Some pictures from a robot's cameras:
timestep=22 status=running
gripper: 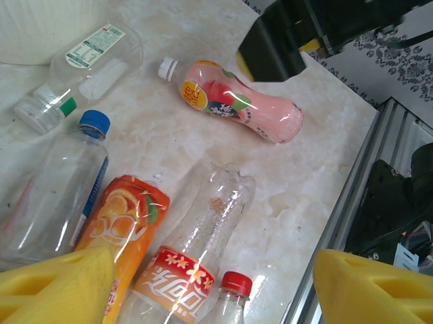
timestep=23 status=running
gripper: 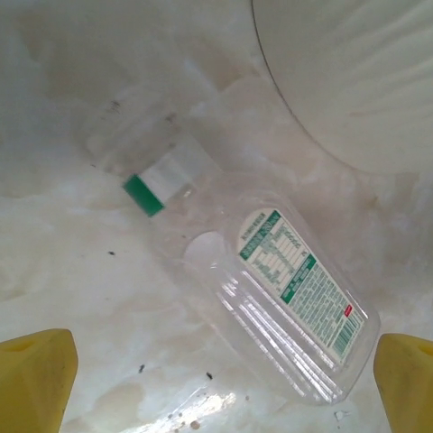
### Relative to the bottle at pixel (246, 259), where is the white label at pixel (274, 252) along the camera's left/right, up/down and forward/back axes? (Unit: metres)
right: 0.013 m, then up: 0.002 m, then forward: 0.007 m

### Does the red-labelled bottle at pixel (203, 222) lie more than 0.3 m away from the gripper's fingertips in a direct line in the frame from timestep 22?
no

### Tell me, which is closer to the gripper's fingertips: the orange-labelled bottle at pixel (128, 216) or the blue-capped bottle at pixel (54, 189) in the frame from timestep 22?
the orange-labelled bottle

